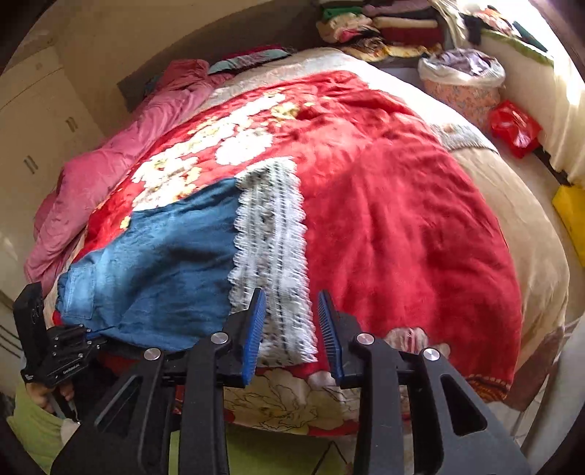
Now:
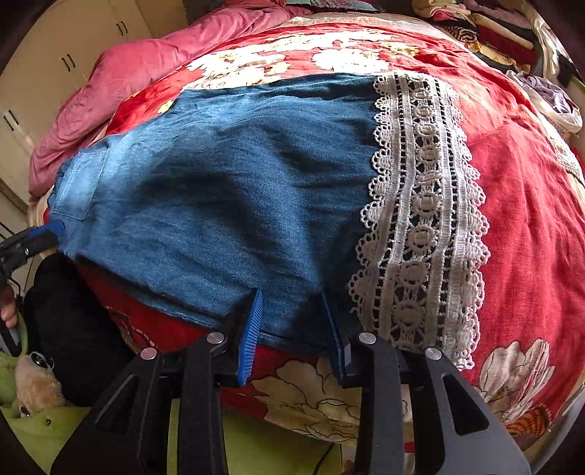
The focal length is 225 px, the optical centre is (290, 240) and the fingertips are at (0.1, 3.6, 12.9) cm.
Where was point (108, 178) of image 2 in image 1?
[101, 287]
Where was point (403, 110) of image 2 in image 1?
[253, 199]
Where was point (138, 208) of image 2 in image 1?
[126, 306]
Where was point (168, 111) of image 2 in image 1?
[127, 230]
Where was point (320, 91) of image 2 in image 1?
[209, 202]
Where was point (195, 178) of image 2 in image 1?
[152, 283]
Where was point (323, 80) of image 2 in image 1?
[212, 191]
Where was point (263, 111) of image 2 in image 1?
[179, 229]
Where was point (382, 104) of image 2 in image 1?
[242, 198]
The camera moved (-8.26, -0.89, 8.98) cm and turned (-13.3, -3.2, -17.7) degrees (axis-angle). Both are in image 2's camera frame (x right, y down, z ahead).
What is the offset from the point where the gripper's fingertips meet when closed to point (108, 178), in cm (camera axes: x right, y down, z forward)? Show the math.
In image 1: (101, 287)
Lens distortion: too large to triangulate
Estimated depth ≈ 19.1 cm
Right of the camera ≈ -21.3 cm
Down from the camera ≈ -7.3 cm
Offset = (right, down, depth) - fingertips = (-21.3, -7.3, 19.1) - (0.1, 3.6, 12.9) = (-21.4, -10.9, 6.2) cm
Would closing now pinch that exact spot? no
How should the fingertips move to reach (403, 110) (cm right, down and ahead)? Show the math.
In image 1: (253, 199)
Lens distortion: too large to triangulate
Estimated depth ≈ 12.5 cm
Right of the camera ≈ 8.0 cm
Down from the camera ≈ -9.2 cm
Offset = (right, down, depth) - fingertips = (8.0, -9.2, 12.5) - (0.1, 3.6, 12.9) = (7.9, -12.8, -0.4) cm
Would closing now pinch that exact spot? no
